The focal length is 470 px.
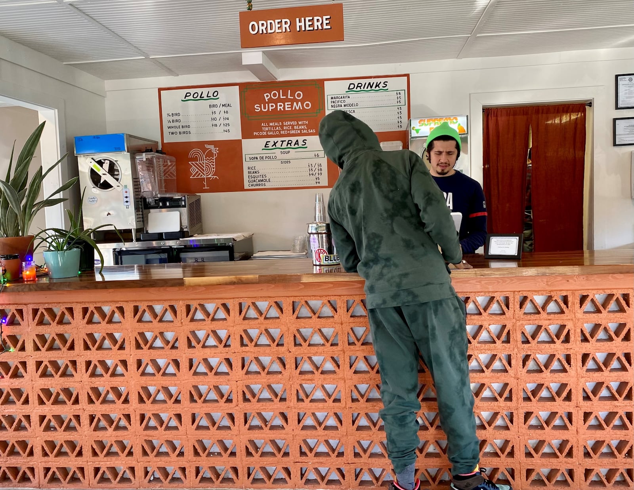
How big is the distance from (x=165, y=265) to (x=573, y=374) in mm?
2318

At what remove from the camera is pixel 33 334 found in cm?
234

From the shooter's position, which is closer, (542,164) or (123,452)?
(123,452)

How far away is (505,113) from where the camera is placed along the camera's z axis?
199 inches

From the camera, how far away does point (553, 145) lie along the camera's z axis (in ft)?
16.7

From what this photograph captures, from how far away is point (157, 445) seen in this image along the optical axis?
230 centimetres

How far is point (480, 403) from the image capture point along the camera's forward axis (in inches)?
85.0

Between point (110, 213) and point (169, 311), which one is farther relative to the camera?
point (110, 213)

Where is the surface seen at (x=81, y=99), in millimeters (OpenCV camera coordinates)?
(-2423, -1496, 4875)

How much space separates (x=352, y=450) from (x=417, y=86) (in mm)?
3978

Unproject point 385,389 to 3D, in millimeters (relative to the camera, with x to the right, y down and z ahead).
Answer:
(286, 602, 1972)

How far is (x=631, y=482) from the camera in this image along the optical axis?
2.11 metres

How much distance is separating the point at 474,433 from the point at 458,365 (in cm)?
32

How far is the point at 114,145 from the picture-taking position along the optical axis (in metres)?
4.53

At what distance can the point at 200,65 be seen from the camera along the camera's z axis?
490 centimetres

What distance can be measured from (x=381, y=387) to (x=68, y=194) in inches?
156

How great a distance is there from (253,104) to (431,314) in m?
3.96

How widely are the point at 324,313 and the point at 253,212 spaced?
3208 mm

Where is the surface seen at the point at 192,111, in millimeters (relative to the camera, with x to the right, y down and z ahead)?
(-1367, -1465, 5215)

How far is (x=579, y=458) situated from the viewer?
6.95 feet

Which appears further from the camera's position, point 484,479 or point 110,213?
point 110,213
